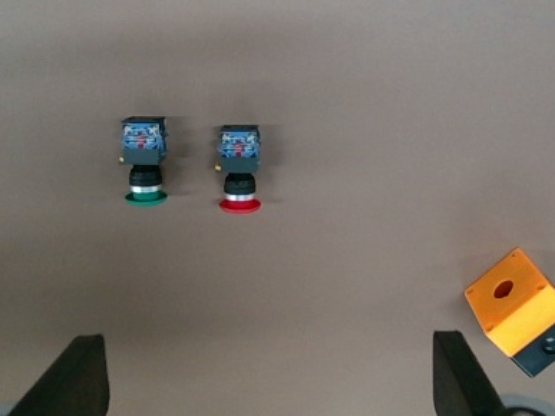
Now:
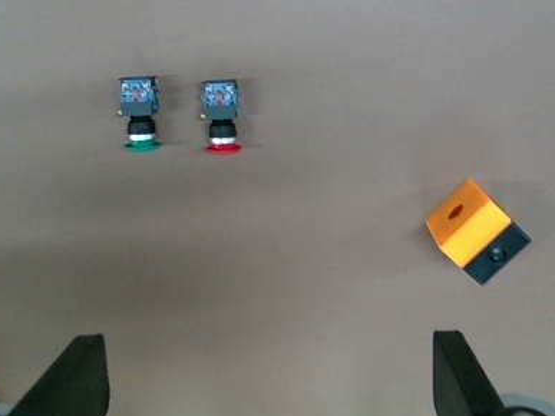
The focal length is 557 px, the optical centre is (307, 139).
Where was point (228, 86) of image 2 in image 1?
[249, 136]
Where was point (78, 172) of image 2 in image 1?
[70, 221]
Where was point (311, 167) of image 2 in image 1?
[339, 227]
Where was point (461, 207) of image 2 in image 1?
[510, 284]
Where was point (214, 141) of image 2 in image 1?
[230, 197]
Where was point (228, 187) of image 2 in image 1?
[243, 245]
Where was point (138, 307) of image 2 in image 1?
[133, 371]
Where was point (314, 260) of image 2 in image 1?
[336, 329]
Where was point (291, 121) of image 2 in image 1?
[320, 175]
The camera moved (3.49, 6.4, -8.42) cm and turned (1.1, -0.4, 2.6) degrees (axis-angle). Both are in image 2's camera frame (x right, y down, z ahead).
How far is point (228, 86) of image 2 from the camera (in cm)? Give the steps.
In image 1: (249, 136)
Lens distortion: small
Corrected for the turn = (249, 136) rotated by (-1.1, 0.4, -2.6) degrees = (253, 149)
Shift in y = 149 − 86 = 63 px
Pixels from centre = 149 − 139 = 10 px
Depth = (focal length × move down − pixels from centre × move ahead) ÷ shift = (557 × 6.4 − 10 × (-8.42)) ÷ 63 = (3564.8 − (-84.2)) ÷ 63 = 3649 ÷ 63 = 57.9 cm
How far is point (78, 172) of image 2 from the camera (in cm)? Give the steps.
In image 1: (70, 221)
Lens distortion: small
Corrected for the turn = (70, 221) rotated by (-1.1, 0.4, -2.6) degrees = (78, 242)
Shift in y = 242 − 172 = 70 px
Pixels from centre = 242 − 139 = 103 px
Depth = (focal length × move down − pixels from centre × move ahead) ÷ shift = (557 × 6.4 − 103 × (-8.42)) ÷ 70 = (3564.8 − (-867.26)) ÷ 70 = 4432.06 ÷ 70 = 63.3 cm
